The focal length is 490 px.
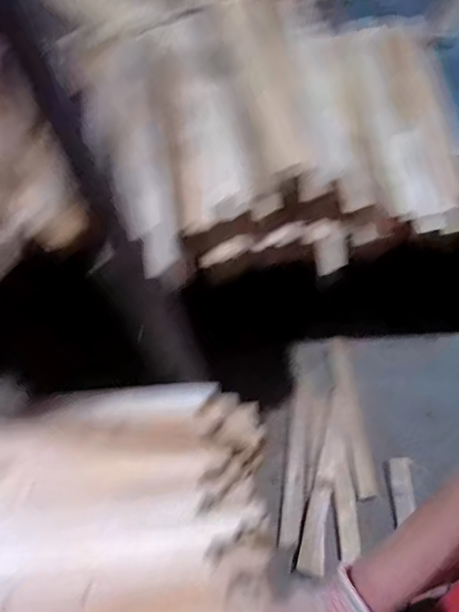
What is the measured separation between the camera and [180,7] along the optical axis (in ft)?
3.605

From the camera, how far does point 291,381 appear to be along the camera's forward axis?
4.698ft

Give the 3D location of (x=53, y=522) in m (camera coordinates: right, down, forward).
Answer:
(-0.209, 0.262, 0.581)

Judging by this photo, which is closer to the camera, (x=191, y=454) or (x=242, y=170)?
(x=191, y=454)

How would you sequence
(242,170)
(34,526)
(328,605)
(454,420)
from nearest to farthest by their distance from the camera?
(328,605), (34,526), (242,170), (454,420)

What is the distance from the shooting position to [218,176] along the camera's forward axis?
29.66 inches

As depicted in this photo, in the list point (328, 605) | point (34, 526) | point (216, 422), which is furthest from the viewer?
point (216, 422)

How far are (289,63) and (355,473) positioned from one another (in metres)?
1.054

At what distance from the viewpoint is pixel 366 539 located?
125.7cm

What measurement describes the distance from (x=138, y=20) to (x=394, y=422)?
1.213 meters

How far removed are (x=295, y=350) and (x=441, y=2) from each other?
1076 millimetres

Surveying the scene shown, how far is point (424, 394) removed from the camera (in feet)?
4.720

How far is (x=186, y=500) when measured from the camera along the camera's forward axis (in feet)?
1.948

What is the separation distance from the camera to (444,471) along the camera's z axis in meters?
1.363

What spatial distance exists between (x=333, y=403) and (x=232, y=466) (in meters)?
0.801

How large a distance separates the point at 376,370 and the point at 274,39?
0.951 meters

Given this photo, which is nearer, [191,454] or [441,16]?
[191,454]

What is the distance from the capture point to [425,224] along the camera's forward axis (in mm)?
730

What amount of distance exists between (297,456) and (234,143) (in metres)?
0.918

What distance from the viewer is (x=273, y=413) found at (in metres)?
1.381

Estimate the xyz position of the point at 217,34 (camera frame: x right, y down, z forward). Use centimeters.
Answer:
(-1.4, -45.8, 89.7)

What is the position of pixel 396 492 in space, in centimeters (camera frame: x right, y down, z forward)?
(48.3, 53.9, 130.6)
